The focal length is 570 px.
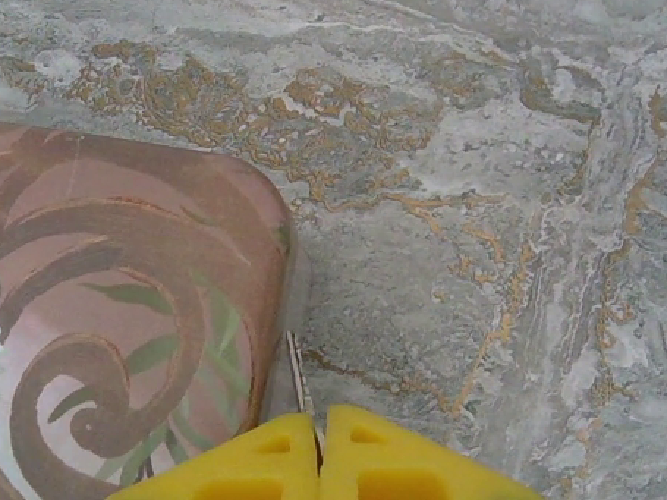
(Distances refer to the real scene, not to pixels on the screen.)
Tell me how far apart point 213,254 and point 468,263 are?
0.09 m

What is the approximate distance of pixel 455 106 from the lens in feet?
0.60

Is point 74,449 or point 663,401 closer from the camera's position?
point 74,449

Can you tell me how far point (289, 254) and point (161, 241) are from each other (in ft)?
0.09

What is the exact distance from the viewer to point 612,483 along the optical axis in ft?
0.55

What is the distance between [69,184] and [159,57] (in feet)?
0.28

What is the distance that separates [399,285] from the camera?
177 mm

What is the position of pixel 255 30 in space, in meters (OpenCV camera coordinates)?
(-0.026, -0.074, 0.188)

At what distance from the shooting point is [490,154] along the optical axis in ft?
0.59

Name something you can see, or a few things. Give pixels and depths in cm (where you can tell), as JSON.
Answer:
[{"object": "key", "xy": [298, 379]}, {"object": "tabletop", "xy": [544, 93], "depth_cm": 18.2}]

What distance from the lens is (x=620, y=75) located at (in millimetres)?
181

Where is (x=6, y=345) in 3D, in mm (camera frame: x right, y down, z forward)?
(-65, 19, 112)

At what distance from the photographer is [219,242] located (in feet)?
0.39

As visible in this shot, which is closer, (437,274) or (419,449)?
(419,449)

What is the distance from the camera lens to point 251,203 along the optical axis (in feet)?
0.40

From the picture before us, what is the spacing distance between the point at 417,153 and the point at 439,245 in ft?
0.10

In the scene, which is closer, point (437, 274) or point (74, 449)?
point (74, 449)

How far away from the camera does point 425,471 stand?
7.3cm
